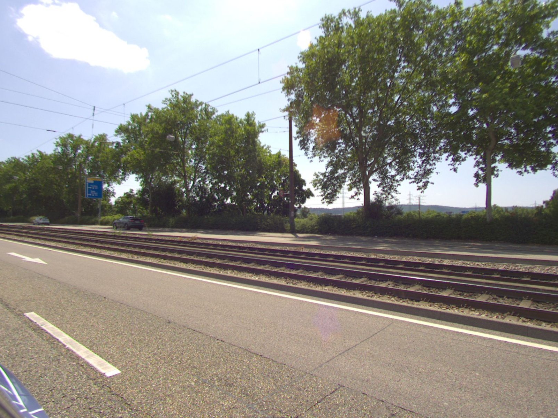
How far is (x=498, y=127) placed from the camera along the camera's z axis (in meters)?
22.5

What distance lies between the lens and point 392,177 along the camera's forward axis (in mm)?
30638

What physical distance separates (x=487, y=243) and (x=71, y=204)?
226ft

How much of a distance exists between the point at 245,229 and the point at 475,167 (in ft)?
69.9

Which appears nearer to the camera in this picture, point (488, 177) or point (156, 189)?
point (488, 177)

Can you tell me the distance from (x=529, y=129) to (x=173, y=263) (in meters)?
23.1

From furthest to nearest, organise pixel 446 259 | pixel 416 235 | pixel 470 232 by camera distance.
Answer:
pixel 416 235
pixel 470 232
pixel 446 259

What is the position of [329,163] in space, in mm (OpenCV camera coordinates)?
(4395, -3857, 30329)

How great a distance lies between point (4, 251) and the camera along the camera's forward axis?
51.5 ft

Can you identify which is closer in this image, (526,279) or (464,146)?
(526,279)

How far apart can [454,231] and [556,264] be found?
45.7 feet

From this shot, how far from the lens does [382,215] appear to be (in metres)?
27.9

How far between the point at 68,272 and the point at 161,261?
10.2ft

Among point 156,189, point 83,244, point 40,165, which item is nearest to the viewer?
point 83,244

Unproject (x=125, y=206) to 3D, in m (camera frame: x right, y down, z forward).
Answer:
(-29.77, -0.51, 67.79)

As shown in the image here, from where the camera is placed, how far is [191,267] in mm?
10464

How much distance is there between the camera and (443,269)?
33.7 ft

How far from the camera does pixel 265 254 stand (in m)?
13.2

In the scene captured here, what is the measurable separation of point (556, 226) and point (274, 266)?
1861cm

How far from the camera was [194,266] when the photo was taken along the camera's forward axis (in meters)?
10.7

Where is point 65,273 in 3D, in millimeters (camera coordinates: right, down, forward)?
(-5565, 1630, 9163)

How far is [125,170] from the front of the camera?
155ft
